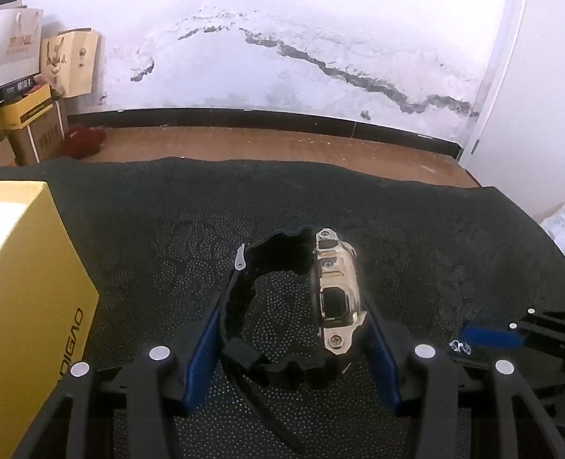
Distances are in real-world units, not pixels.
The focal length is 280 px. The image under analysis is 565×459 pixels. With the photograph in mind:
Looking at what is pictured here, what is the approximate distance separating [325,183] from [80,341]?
305 mm

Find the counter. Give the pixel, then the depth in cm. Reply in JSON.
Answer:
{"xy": [450, 250], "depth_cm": 28.7}

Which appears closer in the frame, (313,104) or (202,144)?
(202,144)

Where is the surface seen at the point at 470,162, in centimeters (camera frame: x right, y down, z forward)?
(122.8, -44.1, 153.2)

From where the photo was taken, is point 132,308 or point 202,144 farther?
point 202,144

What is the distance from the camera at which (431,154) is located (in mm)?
1628

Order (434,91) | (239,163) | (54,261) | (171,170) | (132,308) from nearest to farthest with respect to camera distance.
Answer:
(54,261) → (132,308) → (171,170) → (239,163) → (434,91)

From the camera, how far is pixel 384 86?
1351 mm

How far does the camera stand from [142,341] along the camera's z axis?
0.560ft

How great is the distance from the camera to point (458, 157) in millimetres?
1642

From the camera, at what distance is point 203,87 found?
1.267 meters

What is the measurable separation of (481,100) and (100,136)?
2216 millimetres

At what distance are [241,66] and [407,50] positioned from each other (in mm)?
893

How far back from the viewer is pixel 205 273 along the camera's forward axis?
0.223 m

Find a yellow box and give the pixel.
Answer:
(12,319)

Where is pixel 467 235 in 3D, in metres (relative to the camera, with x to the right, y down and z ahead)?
(0.240, 0.008, 0.314)

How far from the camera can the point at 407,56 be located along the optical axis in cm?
122.5

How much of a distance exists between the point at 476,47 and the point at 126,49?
1946 millimetres

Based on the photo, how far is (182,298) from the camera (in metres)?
0.203

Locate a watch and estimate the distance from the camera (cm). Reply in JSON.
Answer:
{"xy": [303, 315], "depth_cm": 20.9}
